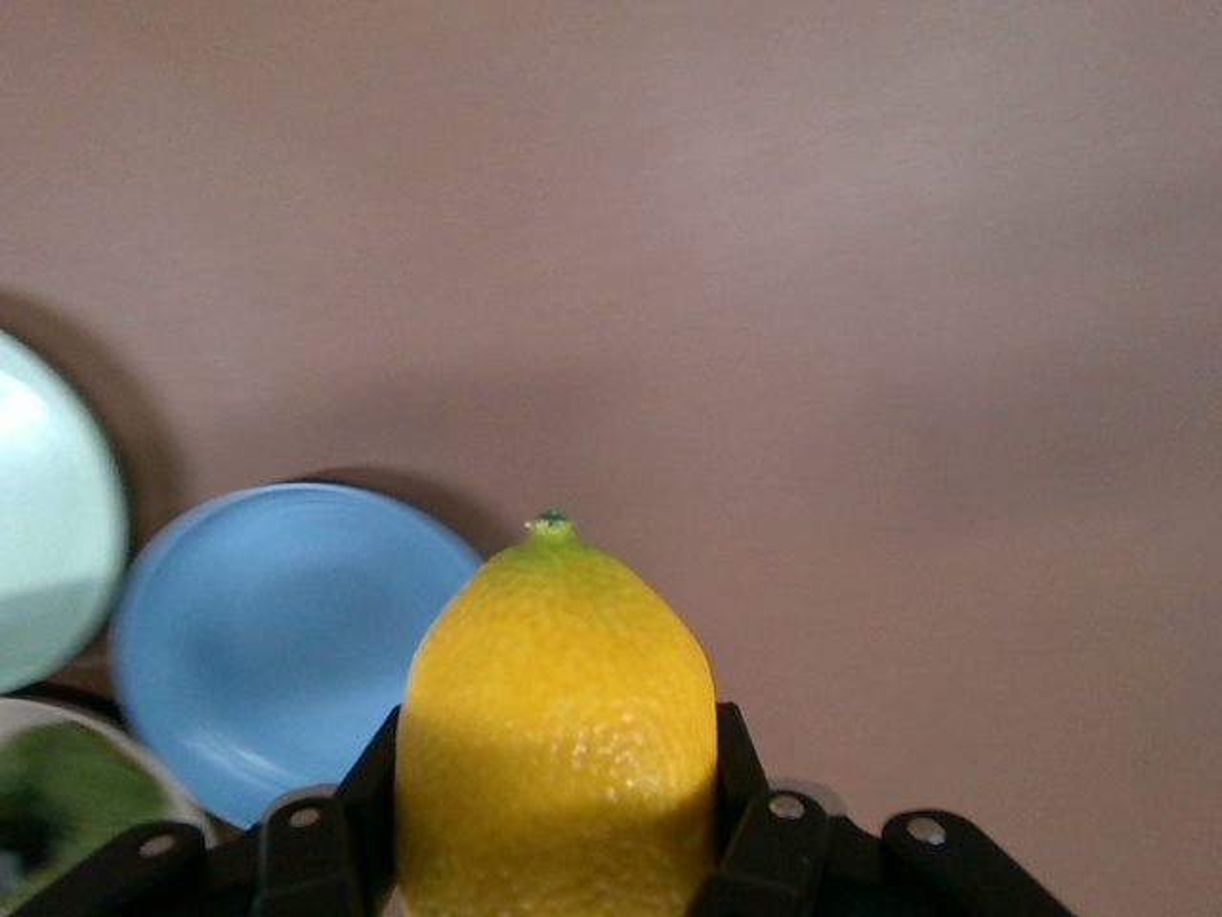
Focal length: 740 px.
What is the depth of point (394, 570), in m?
0.362
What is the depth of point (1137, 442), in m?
0.362
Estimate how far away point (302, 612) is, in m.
0.368
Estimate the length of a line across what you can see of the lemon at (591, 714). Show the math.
Actual size ~ 5.5 cm
Edges: (400, 714), (715, 714)
Size in the image = 715 - 400 = 315 px
